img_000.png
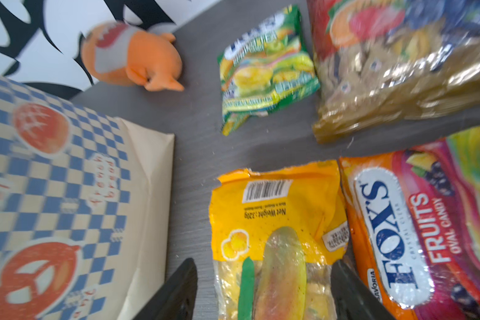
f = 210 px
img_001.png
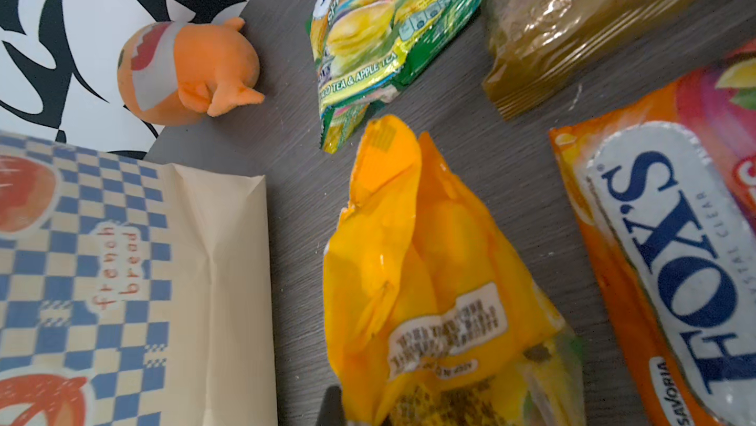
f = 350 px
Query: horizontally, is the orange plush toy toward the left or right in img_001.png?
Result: left
